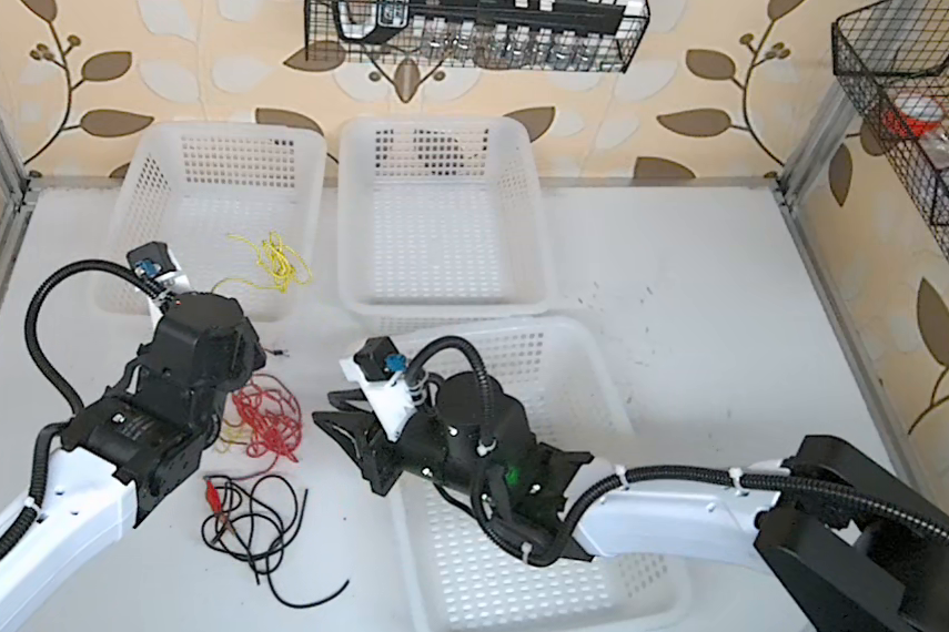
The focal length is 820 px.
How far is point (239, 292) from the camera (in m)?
1.099
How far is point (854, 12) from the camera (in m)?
0.849
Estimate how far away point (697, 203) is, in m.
1.232
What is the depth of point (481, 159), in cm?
119.8
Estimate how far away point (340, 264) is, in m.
0.997
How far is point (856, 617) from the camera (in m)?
0.446
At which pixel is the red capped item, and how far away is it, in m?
(914, 116), 0.818 m
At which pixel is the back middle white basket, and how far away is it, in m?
(440, 220), 1.184 m
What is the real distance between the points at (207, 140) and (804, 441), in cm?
86.5
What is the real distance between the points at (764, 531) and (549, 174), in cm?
81.8
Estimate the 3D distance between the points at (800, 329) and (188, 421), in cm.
84.3
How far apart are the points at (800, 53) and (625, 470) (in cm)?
75.8
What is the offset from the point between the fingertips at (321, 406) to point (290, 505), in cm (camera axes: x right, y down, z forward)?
-3.6, 11.7, 6.2
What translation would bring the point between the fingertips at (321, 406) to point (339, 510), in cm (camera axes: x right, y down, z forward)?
1.6, 12.8, 8.0
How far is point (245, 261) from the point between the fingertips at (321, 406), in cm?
16.6
